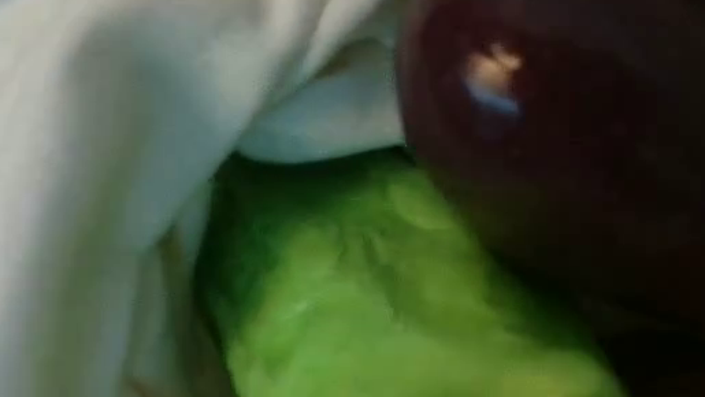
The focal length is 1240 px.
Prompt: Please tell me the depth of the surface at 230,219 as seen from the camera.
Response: about 15.2 cm

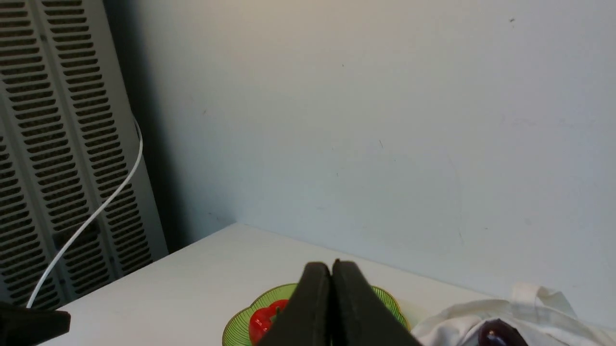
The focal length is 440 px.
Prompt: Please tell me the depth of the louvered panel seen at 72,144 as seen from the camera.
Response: about 109.1 cm

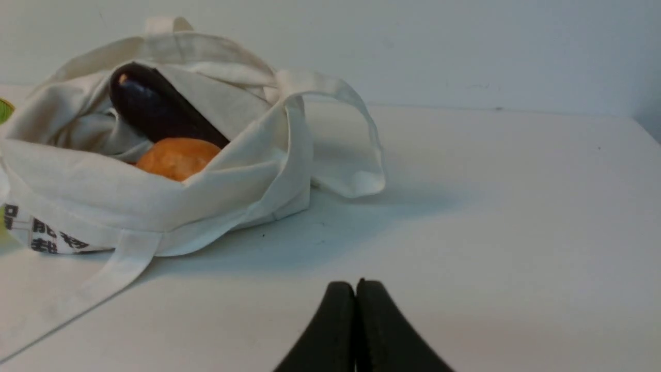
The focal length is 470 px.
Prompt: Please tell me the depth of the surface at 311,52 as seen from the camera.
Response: about 53.7 cm

